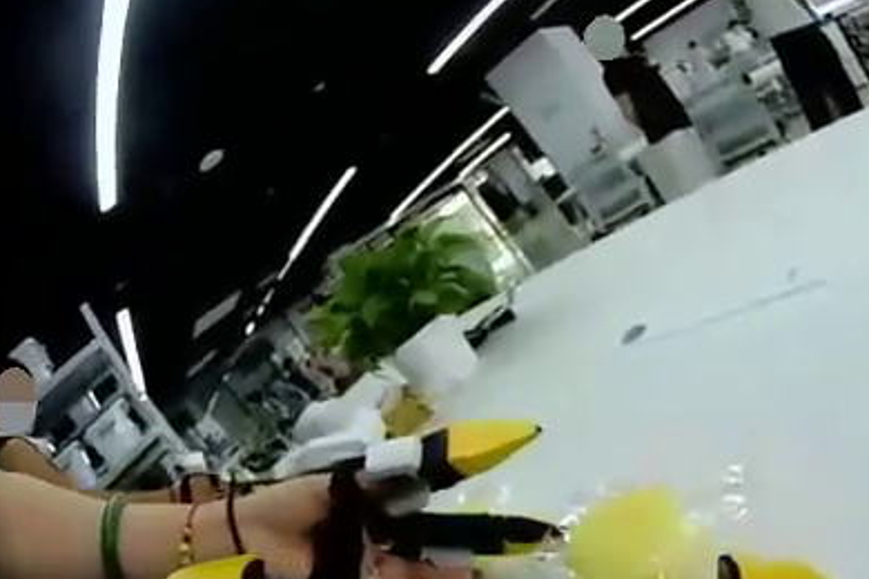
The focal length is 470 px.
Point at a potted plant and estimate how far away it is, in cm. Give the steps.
Location: (402, 297)
Edge pixels: (384, 358), (448, 230)
Size in the image = √((448 - 384)² + (358 - 230)²) = 143 px
Actual size ≈ 27.1 cm
Depth = focal length · actual size / size in the image = 470 · 27.1 / 143 = 89.1 cm
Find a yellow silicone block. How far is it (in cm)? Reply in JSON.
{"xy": [633, 544], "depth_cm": 23.0}
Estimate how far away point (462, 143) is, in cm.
534.9
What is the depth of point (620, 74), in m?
2.154
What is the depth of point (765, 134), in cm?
239.0
